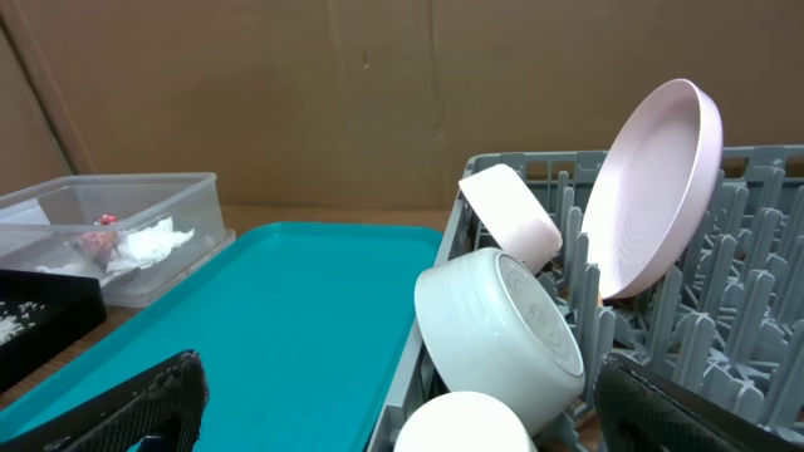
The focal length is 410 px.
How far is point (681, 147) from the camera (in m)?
0.32
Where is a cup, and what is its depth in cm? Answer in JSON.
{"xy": [459, 427], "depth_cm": 16.4}
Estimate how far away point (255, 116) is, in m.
0.68
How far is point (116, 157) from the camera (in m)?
0.83
